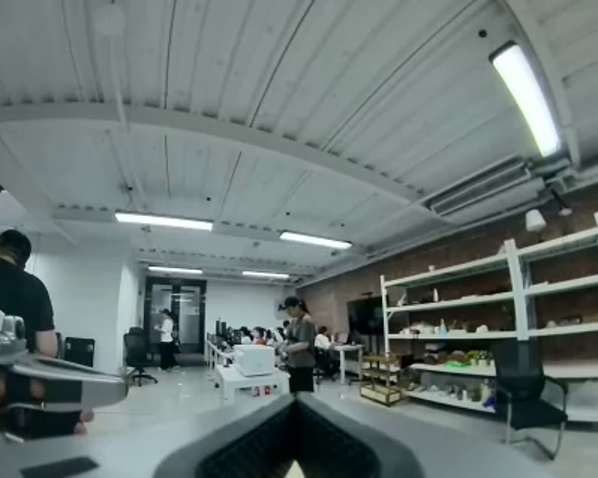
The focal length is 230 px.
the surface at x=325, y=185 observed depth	8.9 ft
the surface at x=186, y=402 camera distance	8.6 ft
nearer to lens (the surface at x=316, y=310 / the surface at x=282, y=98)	The surface at x=282, y=98
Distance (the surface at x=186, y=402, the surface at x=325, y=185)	12.0 ft
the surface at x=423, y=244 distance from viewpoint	11.7 ft
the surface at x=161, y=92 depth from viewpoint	4.8 ft
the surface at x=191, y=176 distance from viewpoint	8.0 ft
